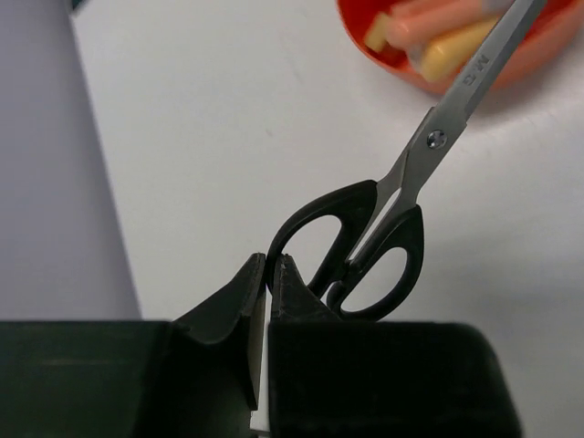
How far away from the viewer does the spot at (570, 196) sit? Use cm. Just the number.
25.2
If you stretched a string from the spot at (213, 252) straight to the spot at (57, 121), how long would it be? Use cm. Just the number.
35.8
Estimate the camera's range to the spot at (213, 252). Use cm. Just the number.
45.9
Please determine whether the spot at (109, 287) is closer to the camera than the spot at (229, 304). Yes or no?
no
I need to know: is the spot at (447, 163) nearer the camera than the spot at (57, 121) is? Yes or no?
yes
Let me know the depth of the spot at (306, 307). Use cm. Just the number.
8.8
